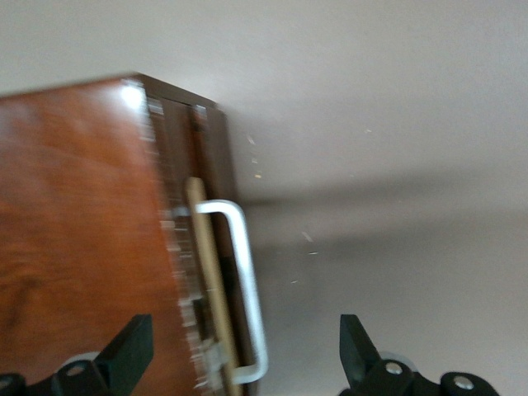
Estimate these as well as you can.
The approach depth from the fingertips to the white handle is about 4 inches.
